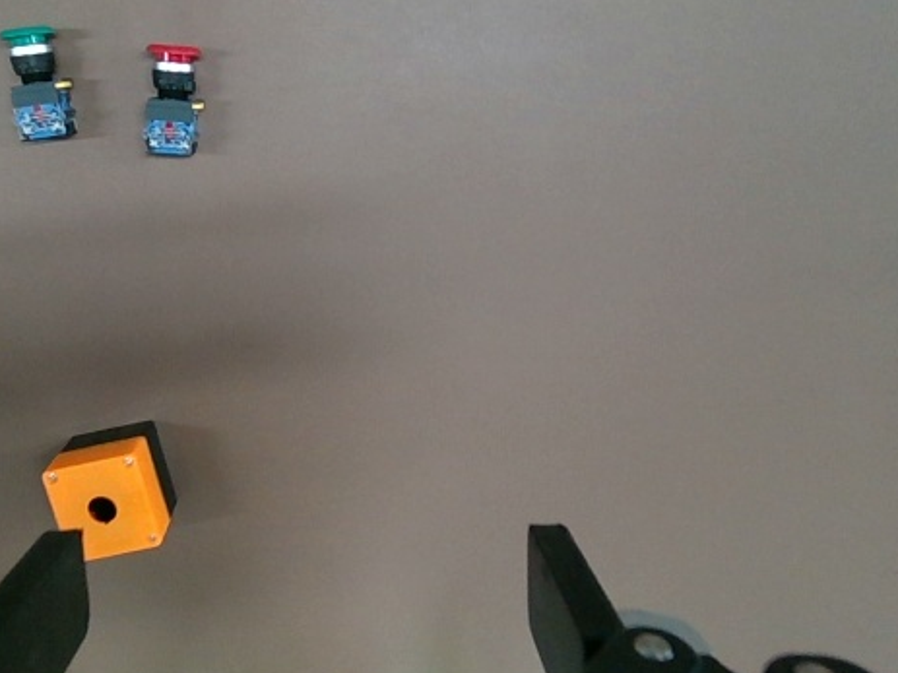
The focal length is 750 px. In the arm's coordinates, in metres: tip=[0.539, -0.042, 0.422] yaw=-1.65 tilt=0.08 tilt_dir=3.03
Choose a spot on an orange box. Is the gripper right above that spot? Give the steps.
Orange box: pixel (109, 481)
Spot straight below the gripper: (339, 234)
Error right in the image ≈ -0.173 m
Error up in the image ≈ -0.175 m
Image right, in the arm's axes = (cos(yaw), sin(yaw)) = (cos(-1.65), sin(-1.65)) = (-0.079, -0.997)
Image up, in the arm's axes = (-sin(yaw), cos(yaw)) = (0.997, -0.079)
Move = error right × image right + error up × image up = -0.173 × (-0.079, -0.997) + (-0.175) × (0.997, -0.079) = (-0.161, 0.186) m
Goal = tip + move = (0.539, -0.042) + (-0.161, 0.186) = (0.378, 0.144) m
Length of the move = √((-0.161)² + 0.186²) = 0.246 m
Lined up (within 0.02 m)? 0.246 ≥ 0.02, so no
